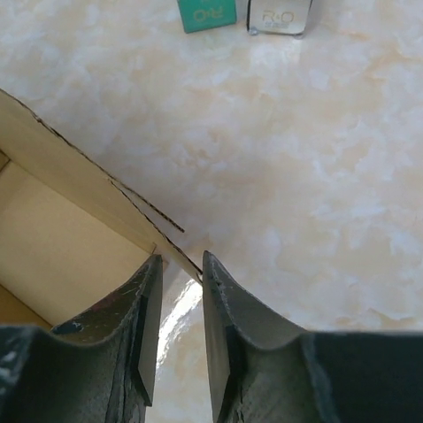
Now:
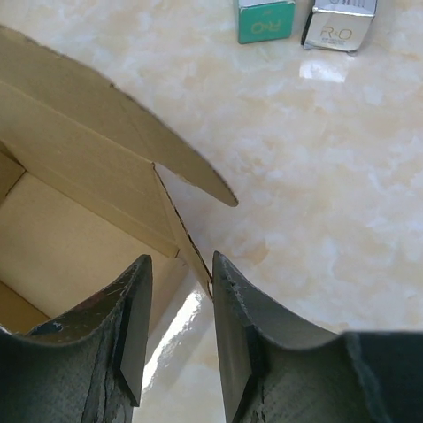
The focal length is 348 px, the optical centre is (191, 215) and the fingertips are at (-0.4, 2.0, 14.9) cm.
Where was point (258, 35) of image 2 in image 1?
[202, 23]
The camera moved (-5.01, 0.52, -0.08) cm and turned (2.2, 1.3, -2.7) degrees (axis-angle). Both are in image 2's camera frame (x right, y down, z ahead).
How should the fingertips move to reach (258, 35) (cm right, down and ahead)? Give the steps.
In image 1: (202, 23)
Lens distortion: small
With the camera's turn undone = (202, 23) rotated by (-2.2, -1.3, 2.7) degrees = (202, 41)
Parallax in x = 202 - 258 = -56 px
Pixels from centre = 202 - 191 = 11 px
Depth = (focal length * move right - pixels from centre * move ahead) / parallax = (348 * (-5.01) - 11 * (-0.08)) / (-56) = (-1743.48 - (-0.88)) / (-56) = -1742.6 / (-56) = 31.1 cm
Right of the camera ~ 6.1 cm
Down from the camera ~ -16.2 cm
From the fingertips = (right, down, depth) - fingertips = (6.1, -16.2, 31.1) - (-0.4, 2.0, 14.9) = (6.5, -18.2, 16.2) cm
Would the fingertips close on that exact spot? no
